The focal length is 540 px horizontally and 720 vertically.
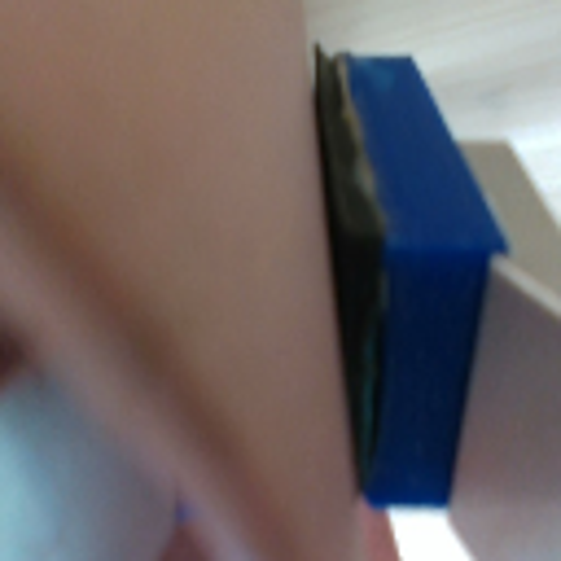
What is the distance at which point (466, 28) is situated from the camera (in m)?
0.113

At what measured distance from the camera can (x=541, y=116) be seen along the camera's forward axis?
0.395 ft

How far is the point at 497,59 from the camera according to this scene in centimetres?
11.4

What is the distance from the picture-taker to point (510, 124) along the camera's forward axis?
0.121 m

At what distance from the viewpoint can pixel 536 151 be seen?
124 mm

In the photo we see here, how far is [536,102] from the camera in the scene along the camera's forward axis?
119 mm

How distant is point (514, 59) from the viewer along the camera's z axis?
4.51 inches

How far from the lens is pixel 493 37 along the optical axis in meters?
0.113
